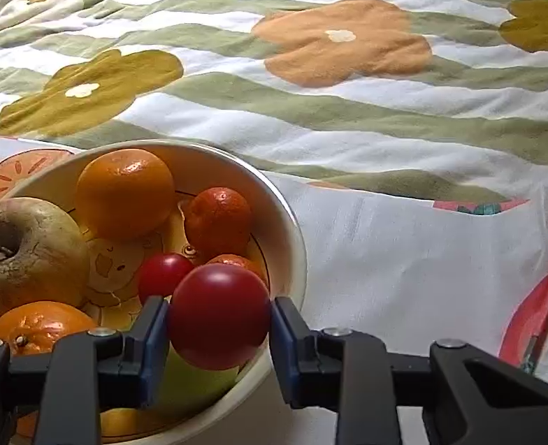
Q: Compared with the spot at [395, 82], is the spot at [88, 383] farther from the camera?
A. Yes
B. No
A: B.
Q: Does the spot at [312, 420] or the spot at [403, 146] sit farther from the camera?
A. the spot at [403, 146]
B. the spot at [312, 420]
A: A.
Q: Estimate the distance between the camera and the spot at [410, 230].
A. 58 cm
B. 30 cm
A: B.
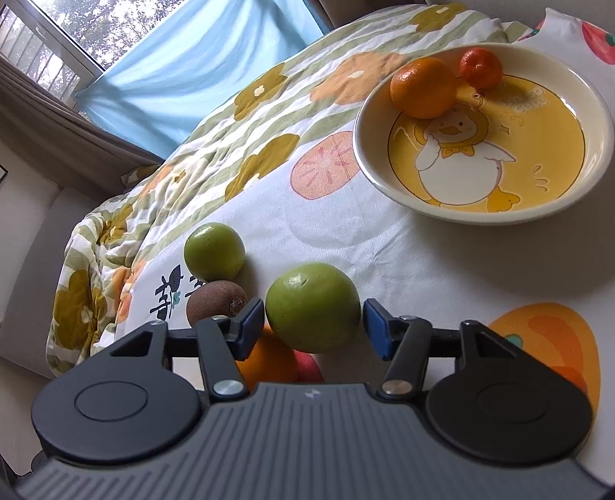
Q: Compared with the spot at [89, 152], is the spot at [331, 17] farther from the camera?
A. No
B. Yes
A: A.
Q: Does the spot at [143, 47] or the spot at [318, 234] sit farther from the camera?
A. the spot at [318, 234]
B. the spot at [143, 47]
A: B.
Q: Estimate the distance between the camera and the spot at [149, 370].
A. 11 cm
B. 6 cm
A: B.
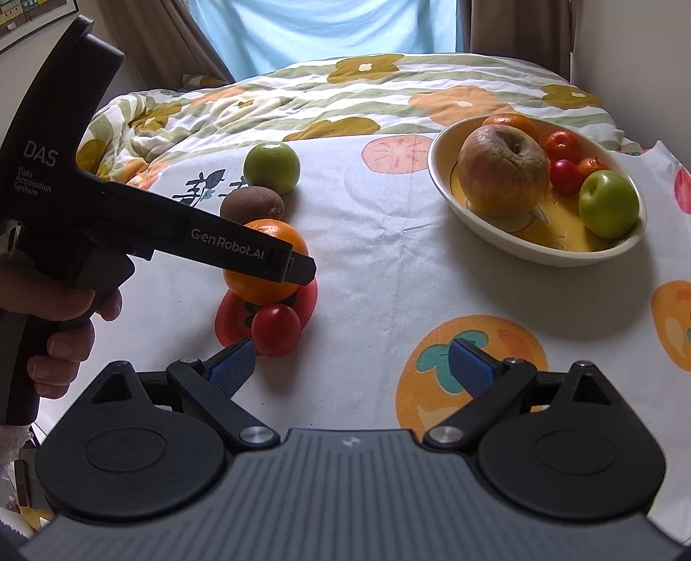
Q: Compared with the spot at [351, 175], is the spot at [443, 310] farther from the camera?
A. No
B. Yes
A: A.
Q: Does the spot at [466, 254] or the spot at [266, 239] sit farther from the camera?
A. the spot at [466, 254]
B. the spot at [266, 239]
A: A.
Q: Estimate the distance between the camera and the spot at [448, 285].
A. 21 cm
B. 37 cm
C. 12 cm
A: A.
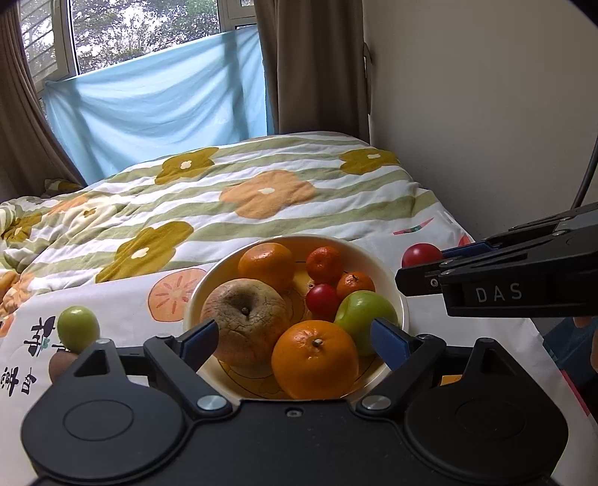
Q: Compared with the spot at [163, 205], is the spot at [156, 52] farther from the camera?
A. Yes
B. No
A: A.
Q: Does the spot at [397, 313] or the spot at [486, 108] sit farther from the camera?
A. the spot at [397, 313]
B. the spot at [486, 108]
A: B.
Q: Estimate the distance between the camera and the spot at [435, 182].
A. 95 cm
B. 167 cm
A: A.
